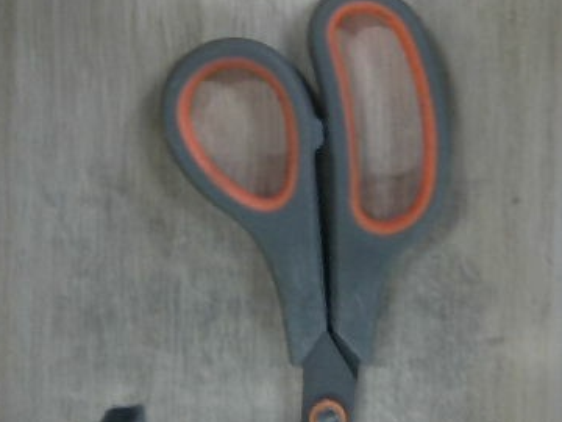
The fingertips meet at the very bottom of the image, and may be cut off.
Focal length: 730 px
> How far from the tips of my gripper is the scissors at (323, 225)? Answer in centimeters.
6cm.
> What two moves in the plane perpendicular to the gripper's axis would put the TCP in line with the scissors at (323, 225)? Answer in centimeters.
Left 1cm and up 3cm.
